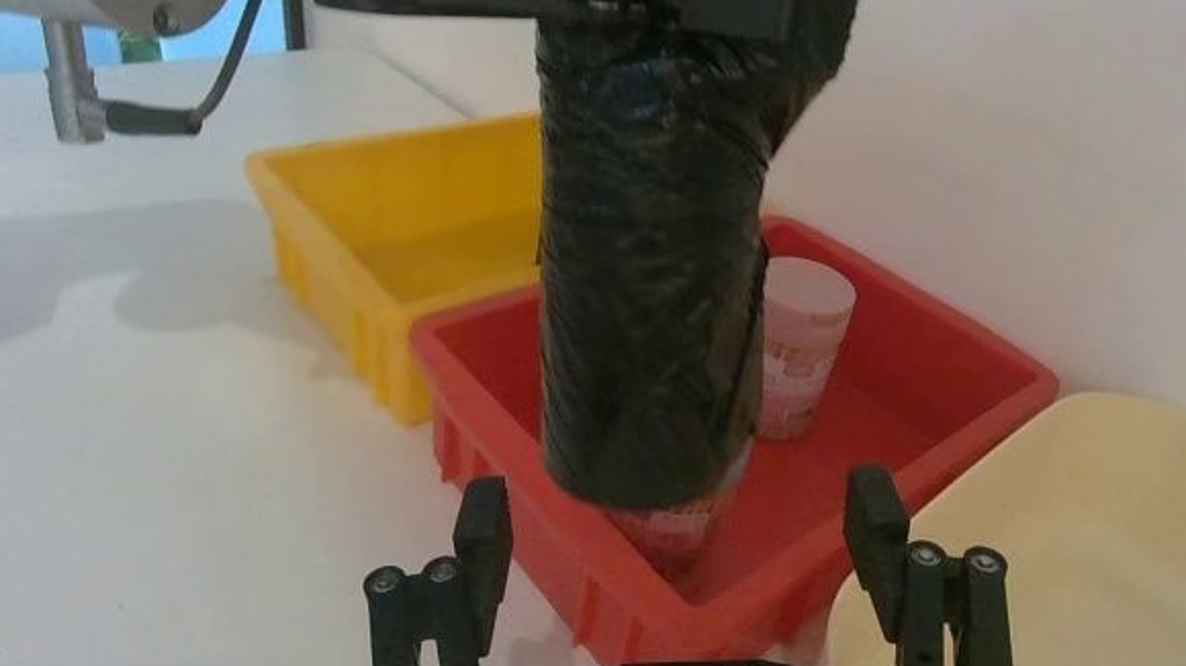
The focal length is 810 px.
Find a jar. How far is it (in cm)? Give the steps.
Pixel: (806, 342)
Edge pixels: (798, 432), (813, 263)
Apparent span = sqrt((813 - 798)^2 + (432 - 263)^2) = 170 px
True span: about 8.3 cm
Distance from the camera = focal length * true span / apparent span = 810 * 8.3 / 170 = 39.5 cm
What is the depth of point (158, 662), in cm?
27.5
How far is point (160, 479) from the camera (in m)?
0.334
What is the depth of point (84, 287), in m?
0.422
